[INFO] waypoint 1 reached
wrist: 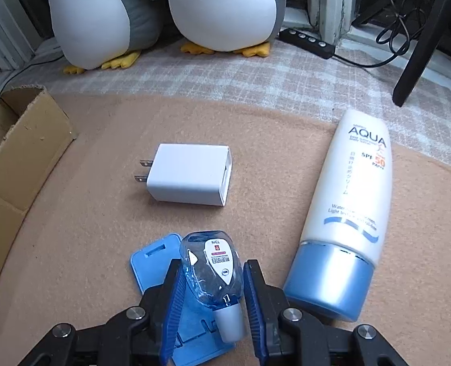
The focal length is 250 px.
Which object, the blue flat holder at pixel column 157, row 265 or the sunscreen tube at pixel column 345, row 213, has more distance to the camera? the blue flat holder
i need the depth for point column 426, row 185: around 14.3 cm
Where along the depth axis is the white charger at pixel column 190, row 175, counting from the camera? around 14.5 cm
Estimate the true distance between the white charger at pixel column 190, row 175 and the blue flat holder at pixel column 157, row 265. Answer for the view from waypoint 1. around 5.8 cm
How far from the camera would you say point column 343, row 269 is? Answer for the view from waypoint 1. around 10.0 cm
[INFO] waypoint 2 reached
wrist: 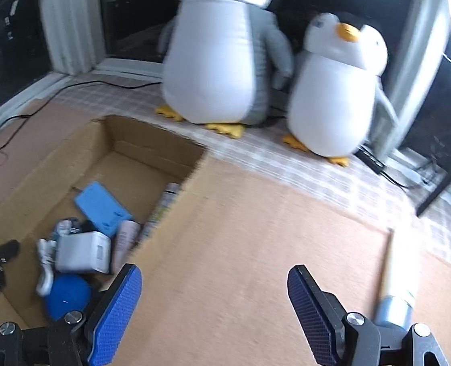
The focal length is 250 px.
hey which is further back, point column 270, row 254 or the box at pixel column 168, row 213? point column 270, row 254
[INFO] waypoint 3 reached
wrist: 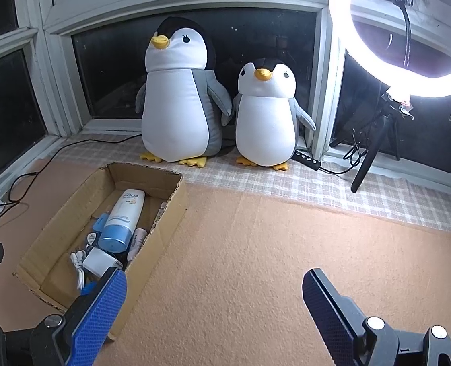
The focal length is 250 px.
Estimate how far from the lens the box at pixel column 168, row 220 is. around 33.9 cm
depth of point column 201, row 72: around 43.3 cm
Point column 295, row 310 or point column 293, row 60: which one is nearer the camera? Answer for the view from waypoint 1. point column 295, row 310
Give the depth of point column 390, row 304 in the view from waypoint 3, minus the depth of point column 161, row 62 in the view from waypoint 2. -25.2 cm
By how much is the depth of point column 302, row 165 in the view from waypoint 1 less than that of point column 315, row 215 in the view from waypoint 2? 11.6 cm
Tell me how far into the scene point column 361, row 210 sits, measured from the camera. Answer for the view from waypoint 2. around 29.4 cm
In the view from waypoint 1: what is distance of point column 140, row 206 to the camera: around 16.5 cm
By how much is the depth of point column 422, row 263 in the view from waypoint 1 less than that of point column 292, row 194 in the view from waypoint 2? 18.3 cm
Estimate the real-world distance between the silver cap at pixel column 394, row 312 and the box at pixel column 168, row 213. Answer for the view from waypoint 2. around 23.3 cm
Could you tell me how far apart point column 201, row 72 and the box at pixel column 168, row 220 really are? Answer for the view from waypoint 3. around 28.0 cm
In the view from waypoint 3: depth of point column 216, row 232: around 37.3 cm
